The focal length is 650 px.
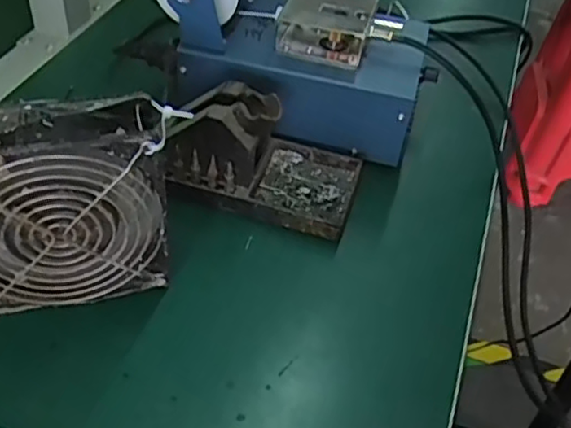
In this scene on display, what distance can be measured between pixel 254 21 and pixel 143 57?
0.09m

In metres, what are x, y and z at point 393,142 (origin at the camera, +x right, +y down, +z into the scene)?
(0.081, -0.054, 0.496)

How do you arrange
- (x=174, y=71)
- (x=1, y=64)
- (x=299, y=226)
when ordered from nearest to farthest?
1. (x=299, y=226)
2. (x=174, y=71)
3. (x=1, y=64)

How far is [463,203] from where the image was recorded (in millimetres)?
504

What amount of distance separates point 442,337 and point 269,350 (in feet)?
0.37

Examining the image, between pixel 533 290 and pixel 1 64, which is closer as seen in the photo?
pixel 1 64

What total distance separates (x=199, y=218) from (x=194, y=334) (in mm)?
95

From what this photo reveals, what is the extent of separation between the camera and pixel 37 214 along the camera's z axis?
33.7cm

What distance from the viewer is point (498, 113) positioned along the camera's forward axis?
57.2 cm

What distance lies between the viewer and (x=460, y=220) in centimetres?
49.4

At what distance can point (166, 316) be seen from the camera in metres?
0.39

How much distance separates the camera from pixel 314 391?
0.37 meters

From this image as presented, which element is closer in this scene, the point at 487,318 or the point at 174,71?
the point at 174,71

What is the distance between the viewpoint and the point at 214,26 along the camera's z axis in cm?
46.6

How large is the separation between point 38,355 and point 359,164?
26.3 centimetres

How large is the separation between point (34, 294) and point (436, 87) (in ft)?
1.15

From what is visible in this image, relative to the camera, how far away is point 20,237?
345 mm

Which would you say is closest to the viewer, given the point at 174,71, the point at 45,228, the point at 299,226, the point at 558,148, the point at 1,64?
the point at 45,228

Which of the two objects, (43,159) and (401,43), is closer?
(43,159)

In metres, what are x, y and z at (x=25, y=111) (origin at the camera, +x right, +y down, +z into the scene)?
(-0.134, -0.053, 0.328)

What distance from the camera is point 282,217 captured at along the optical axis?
0.45 metres

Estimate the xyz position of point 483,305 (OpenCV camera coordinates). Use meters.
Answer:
(0.393, 0.182, 1.322)
